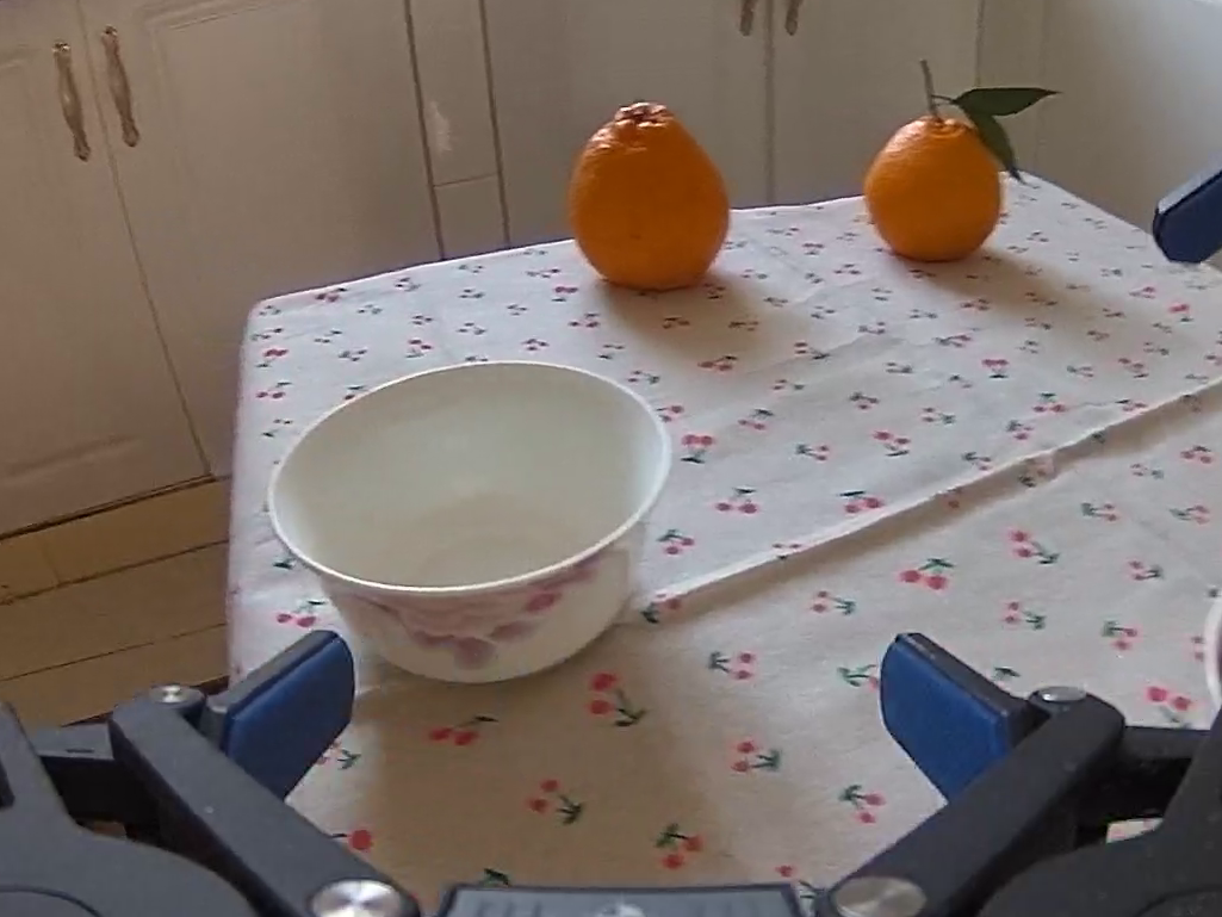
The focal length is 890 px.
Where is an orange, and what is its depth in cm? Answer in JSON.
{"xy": [644, 189], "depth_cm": 41.0}
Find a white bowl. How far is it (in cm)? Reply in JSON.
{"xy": [465, 512], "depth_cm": 28.4}
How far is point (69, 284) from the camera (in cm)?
90.5
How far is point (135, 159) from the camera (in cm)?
86.9
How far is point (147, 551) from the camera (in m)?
1.115
